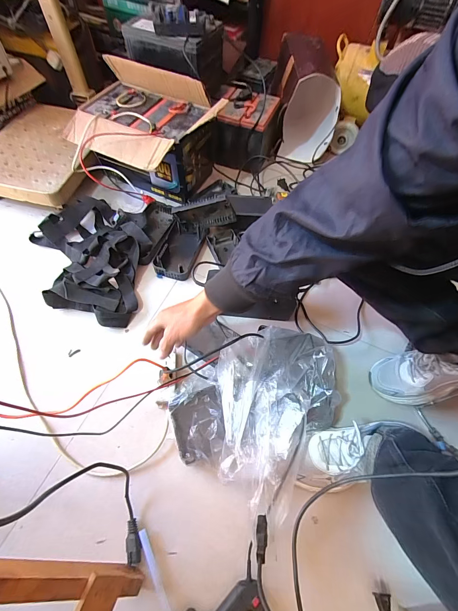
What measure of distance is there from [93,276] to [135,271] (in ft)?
0.331

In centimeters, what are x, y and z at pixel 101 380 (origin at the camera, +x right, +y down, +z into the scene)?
(-28.3, 16.7, 64.8)

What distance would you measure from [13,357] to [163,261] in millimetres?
405

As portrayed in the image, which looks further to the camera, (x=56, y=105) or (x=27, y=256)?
(x=56, y=105)

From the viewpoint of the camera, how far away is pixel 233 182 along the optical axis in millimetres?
958

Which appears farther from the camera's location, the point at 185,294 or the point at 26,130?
the point at 26,130

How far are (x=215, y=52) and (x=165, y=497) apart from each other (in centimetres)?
110.2

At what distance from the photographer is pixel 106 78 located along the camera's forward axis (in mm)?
1077

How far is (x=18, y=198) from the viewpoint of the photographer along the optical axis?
0.802 meters

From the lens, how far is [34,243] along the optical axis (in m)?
0.795

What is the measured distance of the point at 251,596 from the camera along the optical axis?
46.0 centimetres

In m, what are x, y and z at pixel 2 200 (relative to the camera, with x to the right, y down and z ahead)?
(-0.661, -0.307, 0.850)

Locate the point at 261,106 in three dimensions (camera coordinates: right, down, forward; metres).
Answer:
(0.101, -0.617, 0.903)

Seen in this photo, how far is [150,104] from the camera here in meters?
0.818

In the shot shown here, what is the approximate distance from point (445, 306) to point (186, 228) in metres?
0.637

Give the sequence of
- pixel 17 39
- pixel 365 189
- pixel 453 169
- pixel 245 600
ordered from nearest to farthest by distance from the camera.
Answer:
pixel 453 169
pixel 365 189
pixel 245 600
pixel 17 39

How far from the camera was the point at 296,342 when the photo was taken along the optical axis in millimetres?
558

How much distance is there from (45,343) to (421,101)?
2.499 feet

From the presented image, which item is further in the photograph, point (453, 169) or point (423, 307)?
point (423, 307)

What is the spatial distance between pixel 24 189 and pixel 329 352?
0.870 m

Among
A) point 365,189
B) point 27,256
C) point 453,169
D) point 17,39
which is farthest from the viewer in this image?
point 17,39

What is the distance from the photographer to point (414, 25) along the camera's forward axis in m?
0.789

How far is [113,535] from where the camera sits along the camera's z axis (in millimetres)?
511
